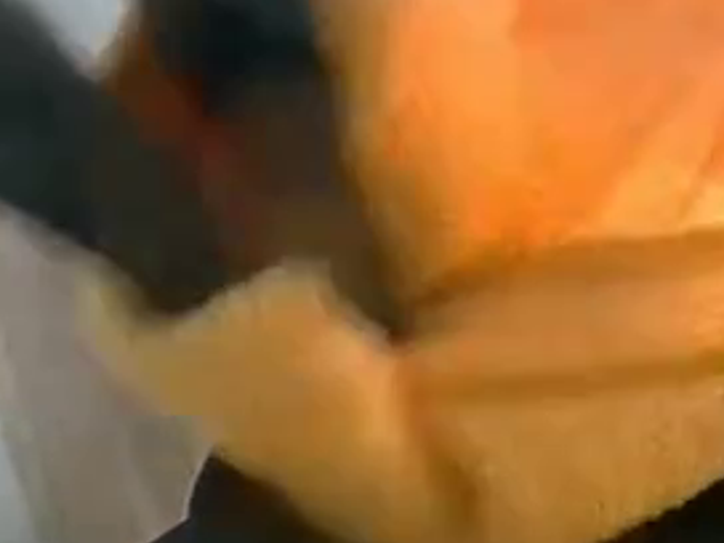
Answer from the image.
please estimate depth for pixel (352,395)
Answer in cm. ~8.7cm
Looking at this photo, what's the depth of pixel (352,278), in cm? ~9.1cm
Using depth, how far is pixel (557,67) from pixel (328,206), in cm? ~3.0cm
